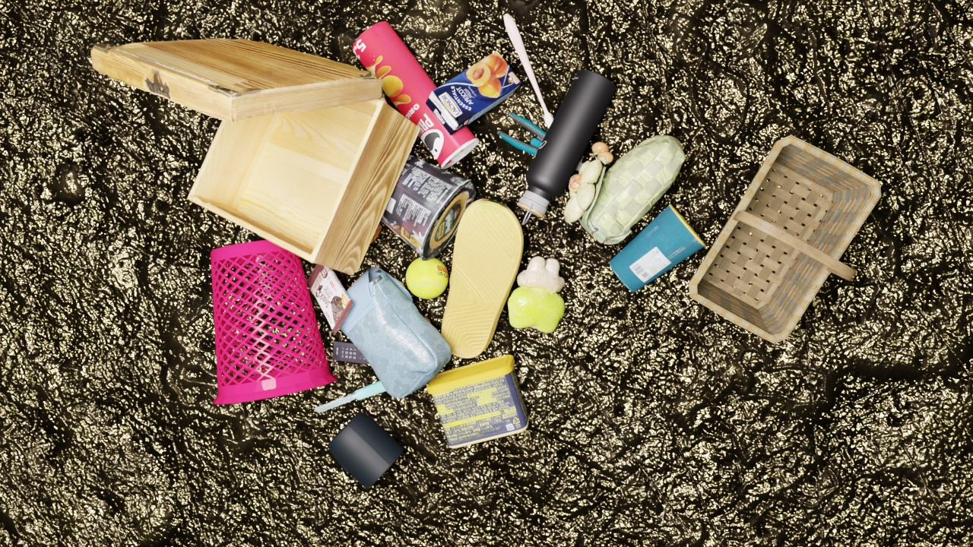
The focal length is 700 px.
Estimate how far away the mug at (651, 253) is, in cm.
100.9
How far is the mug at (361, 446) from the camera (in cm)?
112.6
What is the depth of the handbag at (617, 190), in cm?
98.0
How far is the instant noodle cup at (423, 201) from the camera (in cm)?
102.2
